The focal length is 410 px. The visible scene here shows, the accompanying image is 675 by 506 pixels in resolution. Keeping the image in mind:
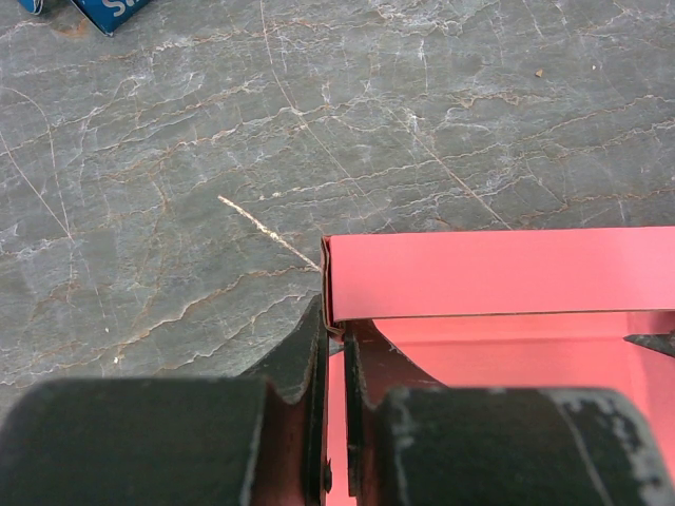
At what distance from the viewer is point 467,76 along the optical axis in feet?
0.688

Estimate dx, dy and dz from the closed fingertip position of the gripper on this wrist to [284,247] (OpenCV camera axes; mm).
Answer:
(-25, -23, 43)

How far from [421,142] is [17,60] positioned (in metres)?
0.222

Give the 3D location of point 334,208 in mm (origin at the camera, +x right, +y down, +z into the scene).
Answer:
(-4, -22, 195)

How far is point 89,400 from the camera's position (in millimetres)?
33

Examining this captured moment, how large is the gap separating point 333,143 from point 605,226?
0.133 metres

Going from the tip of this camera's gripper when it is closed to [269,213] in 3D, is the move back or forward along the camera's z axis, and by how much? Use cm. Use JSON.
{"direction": "forward", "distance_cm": 4.7}

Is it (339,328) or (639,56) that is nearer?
(339,328)

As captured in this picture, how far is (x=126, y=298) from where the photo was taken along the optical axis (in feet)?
0.620

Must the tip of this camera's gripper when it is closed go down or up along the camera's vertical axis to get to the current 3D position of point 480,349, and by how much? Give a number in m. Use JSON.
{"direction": "down", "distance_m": 0.022}

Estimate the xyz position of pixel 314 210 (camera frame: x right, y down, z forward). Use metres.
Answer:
(-0.014, -0.021, 0.196)

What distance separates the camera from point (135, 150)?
0.207 m

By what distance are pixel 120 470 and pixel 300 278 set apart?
0.159m

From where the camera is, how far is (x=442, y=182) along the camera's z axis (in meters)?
0.196

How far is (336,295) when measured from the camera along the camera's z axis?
10.4cm

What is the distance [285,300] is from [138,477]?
0.157 m

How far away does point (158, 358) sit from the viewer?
18.2cm

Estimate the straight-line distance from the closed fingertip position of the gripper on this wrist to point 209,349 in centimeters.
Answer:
7.0

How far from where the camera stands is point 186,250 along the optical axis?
0.193 meters

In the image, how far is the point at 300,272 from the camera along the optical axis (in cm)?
18.9

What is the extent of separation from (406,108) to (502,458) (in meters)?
0.198

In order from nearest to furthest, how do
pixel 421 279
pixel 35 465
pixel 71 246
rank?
pixel 35 465 → pixel 421 279 → pixel 71 246

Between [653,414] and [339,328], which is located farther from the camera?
[339,328]

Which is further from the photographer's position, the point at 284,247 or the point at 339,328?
the point at 284,247

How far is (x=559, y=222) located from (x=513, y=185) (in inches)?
1.07

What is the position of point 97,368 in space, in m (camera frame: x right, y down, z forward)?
(-0.109, 0.051, 0.182)

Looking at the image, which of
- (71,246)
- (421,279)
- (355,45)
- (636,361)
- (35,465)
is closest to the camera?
(35,465)
